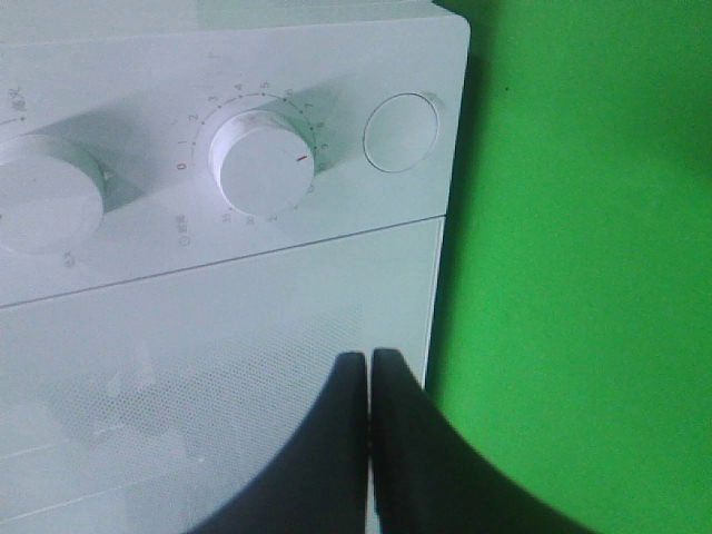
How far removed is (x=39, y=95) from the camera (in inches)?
7.05

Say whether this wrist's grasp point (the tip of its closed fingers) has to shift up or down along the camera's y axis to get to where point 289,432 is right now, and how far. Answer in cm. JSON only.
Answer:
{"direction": "down", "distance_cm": 7.1}

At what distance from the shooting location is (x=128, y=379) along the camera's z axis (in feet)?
0.834

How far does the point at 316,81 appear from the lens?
20.6 cm

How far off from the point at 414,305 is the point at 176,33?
0.556ft

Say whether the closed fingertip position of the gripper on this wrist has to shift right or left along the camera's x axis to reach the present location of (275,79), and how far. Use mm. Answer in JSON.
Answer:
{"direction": "left", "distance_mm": 29}

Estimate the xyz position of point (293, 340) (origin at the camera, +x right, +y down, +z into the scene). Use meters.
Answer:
(-0.031, 0.046, 0.273)

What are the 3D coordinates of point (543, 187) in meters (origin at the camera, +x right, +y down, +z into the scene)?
(0.072, -0.023, 0.215)

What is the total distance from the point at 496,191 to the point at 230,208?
11.4 cm

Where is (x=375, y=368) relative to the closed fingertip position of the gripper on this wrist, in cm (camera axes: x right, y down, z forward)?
(0.3, -0.8, -1.2)

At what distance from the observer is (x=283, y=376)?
0.285 meters

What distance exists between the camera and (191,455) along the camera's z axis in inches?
11.55

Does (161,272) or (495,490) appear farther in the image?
(161,272)

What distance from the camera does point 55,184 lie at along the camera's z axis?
180mm

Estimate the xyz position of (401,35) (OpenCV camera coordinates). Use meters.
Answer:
(0.017, -0.079, 0.209)

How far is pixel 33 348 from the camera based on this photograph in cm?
23.0

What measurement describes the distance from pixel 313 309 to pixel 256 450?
3.84 inches

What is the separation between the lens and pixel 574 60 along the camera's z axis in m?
0.193

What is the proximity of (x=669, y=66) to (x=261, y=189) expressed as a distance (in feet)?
0.443

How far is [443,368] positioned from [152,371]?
153 mm

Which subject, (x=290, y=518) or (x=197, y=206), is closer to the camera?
(x=290, y=518)

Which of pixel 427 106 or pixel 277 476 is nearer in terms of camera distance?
pixel 277 476

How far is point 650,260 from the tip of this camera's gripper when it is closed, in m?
0.109

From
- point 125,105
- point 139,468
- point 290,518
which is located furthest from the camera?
point 139,468

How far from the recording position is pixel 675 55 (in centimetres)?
15.8

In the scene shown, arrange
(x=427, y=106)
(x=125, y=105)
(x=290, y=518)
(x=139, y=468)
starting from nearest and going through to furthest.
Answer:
1. (x=290, y=518)
2. (x=125, y=105)
3. (x=427, y=106)
4. (x=139, y=468)

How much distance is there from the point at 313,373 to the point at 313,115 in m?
0.140
